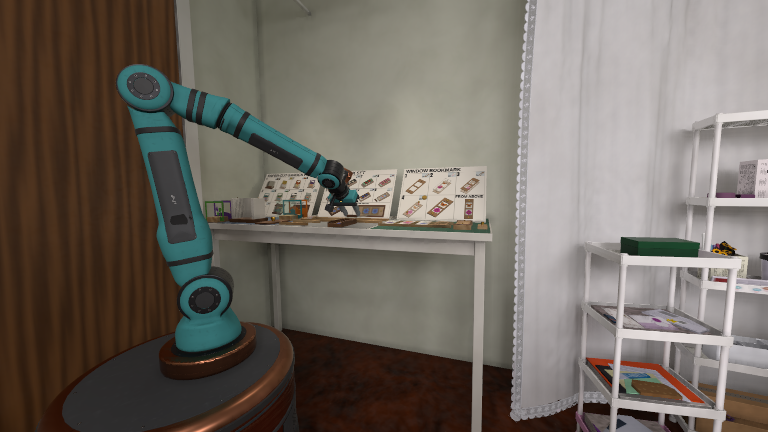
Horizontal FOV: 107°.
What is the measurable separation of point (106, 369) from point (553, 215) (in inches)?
60.03

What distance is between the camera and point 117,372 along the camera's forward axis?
0.812 metres

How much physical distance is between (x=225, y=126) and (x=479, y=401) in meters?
1.286

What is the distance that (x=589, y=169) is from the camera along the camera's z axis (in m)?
1.114

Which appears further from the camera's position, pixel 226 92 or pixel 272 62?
pixel 272 62

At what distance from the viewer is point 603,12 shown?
105.8 centimetres

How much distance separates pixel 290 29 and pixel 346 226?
54.86 inches

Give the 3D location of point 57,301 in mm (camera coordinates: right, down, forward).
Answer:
(-1125, 295, 982)

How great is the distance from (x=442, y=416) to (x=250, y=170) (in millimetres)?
1697

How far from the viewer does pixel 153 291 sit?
1.269 m

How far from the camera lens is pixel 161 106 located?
2.511 feet

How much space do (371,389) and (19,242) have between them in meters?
1.403

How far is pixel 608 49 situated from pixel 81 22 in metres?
1.939

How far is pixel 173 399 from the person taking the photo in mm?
703

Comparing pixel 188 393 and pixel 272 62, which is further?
pixel 272 62

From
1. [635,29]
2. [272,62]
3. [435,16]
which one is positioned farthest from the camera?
[272,62]

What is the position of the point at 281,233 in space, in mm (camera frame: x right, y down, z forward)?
(-471, 80, 1310)

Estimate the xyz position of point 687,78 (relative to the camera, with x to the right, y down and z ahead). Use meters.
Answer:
(1.197, -0.542, 1.124)

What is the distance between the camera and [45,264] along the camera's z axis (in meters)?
0.954

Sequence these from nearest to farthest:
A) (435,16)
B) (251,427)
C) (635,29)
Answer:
(251,427) < (635,29) < (435,16)

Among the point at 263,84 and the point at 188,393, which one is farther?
the point at 263,84

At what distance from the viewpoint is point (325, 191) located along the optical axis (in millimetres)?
1640

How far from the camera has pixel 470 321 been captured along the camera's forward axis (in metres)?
1.559
